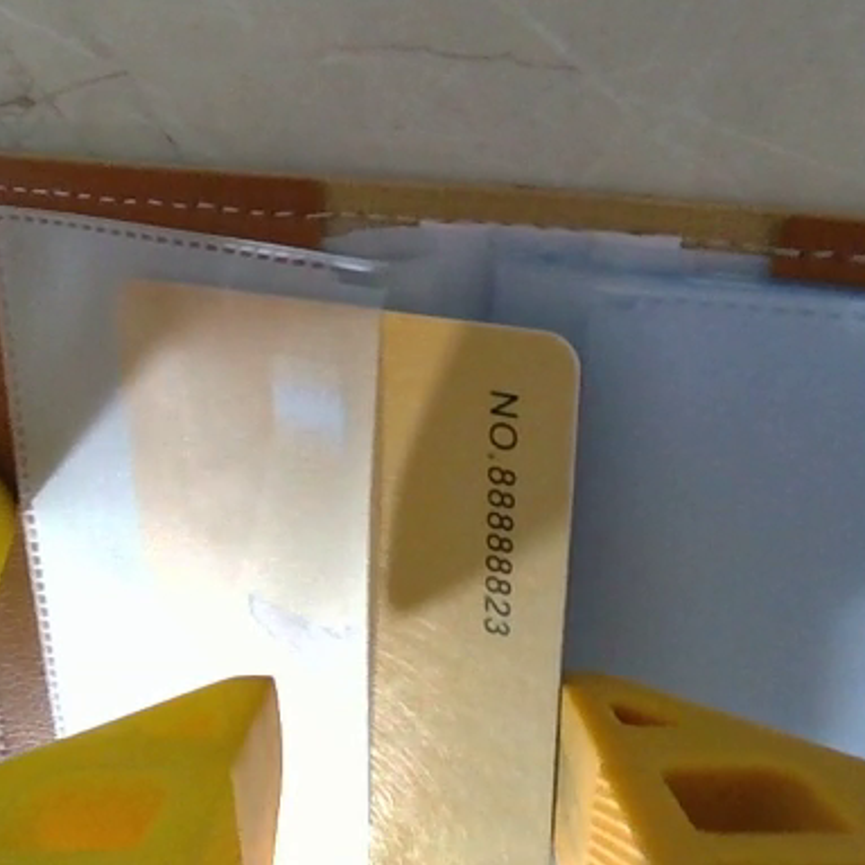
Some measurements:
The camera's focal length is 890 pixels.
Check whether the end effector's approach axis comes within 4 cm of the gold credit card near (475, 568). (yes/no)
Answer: yes
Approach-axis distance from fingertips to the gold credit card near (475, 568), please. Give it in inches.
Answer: 0.4 in from the fingertips.
